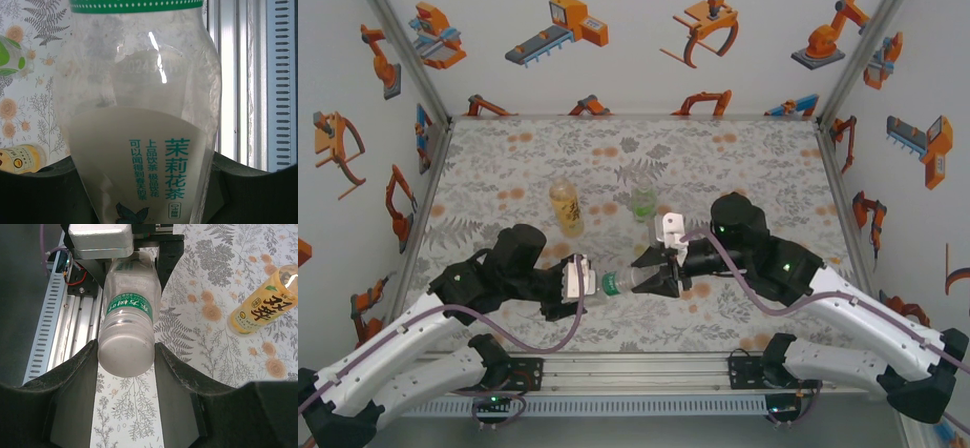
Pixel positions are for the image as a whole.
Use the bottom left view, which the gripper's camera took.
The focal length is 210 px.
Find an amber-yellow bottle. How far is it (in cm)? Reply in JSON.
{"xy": [263, 307], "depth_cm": 36.1}
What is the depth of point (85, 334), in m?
0.452
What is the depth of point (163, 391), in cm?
11.1
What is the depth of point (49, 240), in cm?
55.7
